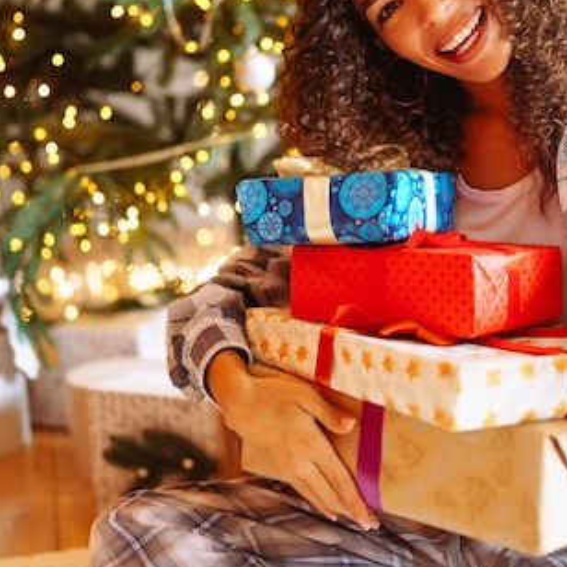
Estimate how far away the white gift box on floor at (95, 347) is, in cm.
213.7
